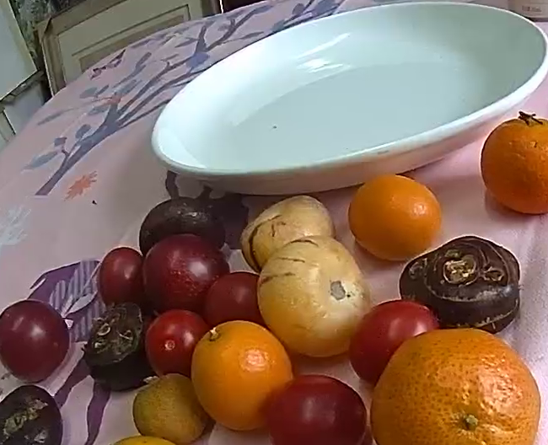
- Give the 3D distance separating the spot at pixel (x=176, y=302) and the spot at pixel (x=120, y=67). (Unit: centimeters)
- ~57.8 centimeters
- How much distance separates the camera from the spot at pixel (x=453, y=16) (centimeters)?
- About 36.9 centimeters.
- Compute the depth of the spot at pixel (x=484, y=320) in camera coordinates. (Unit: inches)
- About 6.4 inches from the camera.
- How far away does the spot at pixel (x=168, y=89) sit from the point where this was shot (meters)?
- About 0.515 meters from the camera.
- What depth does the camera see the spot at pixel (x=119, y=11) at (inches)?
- Depth: 53.7 inches.
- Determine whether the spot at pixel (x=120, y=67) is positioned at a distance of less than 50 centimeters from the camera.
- No
